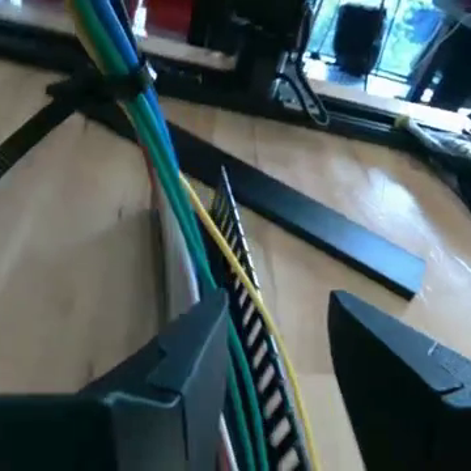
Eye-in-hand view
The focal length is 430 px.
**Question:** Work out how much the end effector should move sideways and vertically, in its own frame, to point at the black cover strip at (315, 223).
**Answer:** right by 52 millimetres, down by 62 millimetres

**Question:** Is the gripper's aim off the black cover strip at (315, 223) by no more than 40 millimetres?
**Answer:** nope

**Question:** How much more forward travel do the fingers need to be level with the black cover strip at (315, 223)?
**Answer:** 253 millimetres

